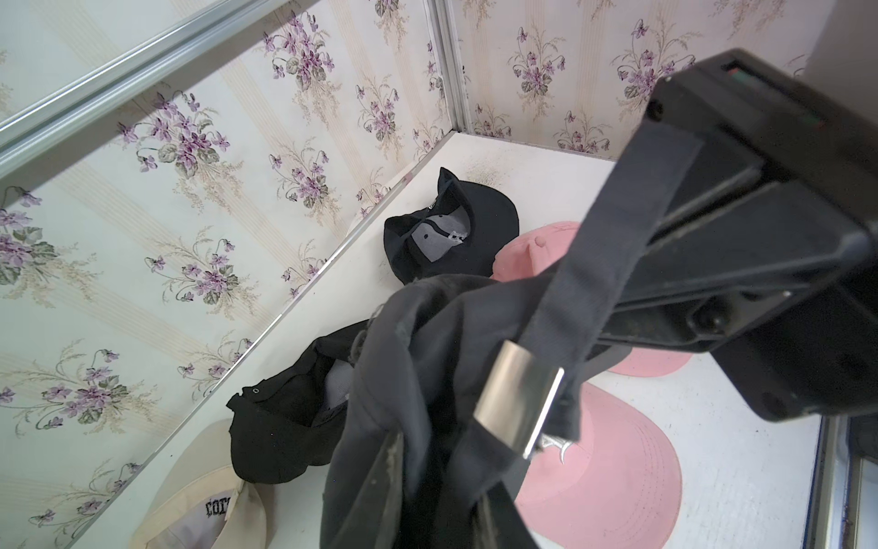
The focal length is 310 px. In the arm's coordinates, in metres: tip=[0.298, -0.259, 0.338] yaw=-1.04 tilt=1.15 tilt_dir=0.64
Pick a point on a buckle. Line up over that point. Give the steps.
Buckle: at (517, 399)
Going straight down, the gripper lands at: (433, 445)
Offset right in the image ≈ 0.028 m
Offset up in the image ≈ 0.004 m
Image right, in the arm's axes = (cos(yaw), sin(yaw)) = (cos(-1.04), sin(-1.04)) = (0.506, -0.862)
Image up, in the arm's axes = (-sin(yaw), cos(yaw)) = (0.862, 0.506)
Move = offset right · image right + offset up · image up = 0.028 · (0.506, -0.862) + 0.004 · (0.862, 0.506) = (0.018, -0.022) m
Target = tip + move = (0.298, -0.259) + (0.018, -0.022) = (0.316, -0.281) m
Distance to move = √(0.018² + (-0.022)²) = 0.028 m
Lined up before the move (within 0.02 m)? 0.028 ≥ 0.02, so no
